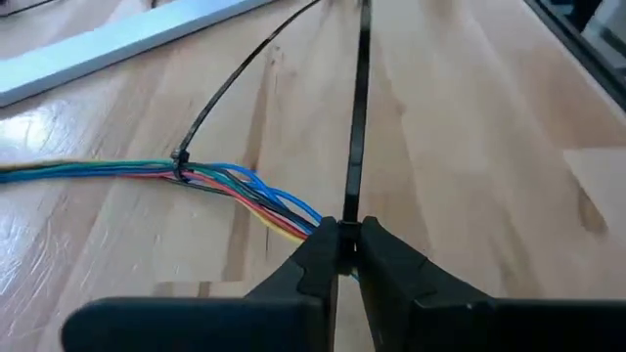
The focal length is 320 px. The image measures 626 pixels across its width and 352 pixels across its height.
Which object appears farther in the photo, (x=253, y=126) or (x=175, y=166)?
(x=253, y=126)

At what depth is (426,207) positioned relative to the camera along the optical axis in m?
0.17

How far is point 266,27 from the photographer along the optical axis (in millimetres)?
295

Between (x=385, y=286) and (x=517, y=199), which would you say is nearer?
(x=385, y=286)

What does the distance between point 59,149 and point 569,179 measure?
1.041 ft

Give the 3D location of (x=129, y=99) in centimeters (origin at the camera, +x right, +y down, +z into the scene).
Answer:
(-14.2, -6.0, 23.9)

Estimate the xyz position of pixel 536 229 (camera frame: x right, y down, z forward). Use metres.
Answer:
(0.112, 0.026, 0.158)

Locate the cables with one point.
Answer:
(235, 184)

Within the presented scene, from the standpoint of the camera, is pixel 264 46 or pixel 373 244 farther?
pixel 264 46

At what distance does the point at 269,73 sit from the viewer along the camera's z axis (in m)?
0.25

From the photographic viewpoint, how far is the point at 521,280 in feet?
0.47

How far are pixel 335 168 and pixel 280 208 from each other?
0.04 m

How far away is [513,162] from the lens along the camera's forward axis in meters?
0.18

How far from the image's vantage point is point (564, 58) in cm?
24.5

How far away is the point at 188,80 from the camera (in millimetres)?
250

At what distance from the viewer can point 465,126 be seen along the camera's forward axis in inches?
8.04

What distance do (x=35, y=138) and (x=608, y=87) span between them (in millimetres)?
401

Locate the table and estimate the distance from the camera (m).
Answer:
(469, 147), 0.194 m

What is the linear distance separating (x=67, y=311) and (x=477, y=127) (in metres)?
0.25

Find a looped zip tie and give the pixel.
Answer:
(181, 168)
